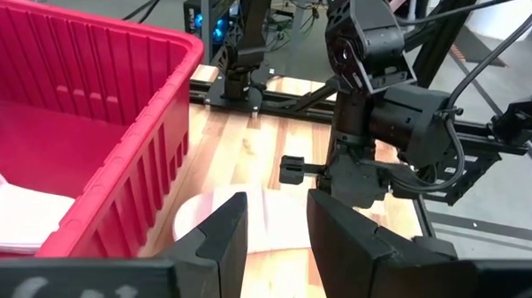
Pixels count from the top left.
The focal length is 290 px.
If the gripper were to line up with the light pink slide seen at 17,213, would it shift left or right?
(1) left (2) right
1
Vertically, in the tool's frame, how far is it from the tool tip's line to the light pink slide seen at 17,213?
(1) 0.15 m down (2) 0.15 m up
1
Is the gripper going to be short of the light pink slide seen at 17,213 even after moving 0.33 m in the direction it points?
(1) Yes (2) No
2
